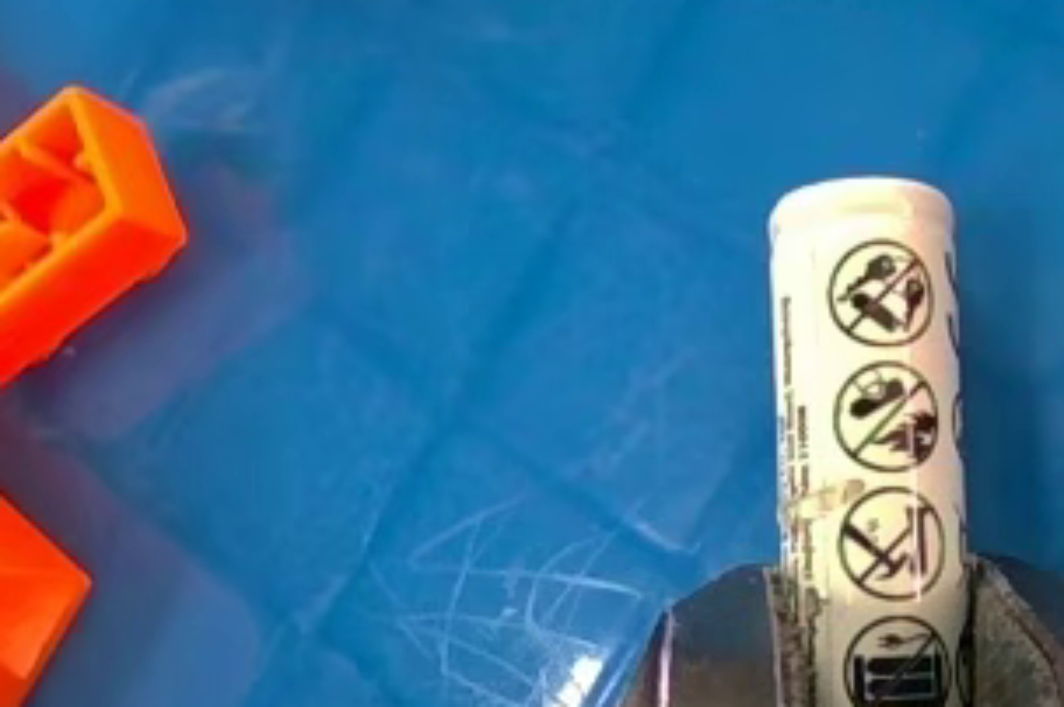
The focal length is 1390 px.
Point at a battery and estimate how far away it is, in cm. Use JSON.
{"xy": [876, 558], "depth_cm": 9.4}
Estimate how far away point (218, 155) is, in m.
0.146
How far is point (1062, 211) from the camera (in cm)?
11.4
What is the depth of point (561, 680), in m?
0.123
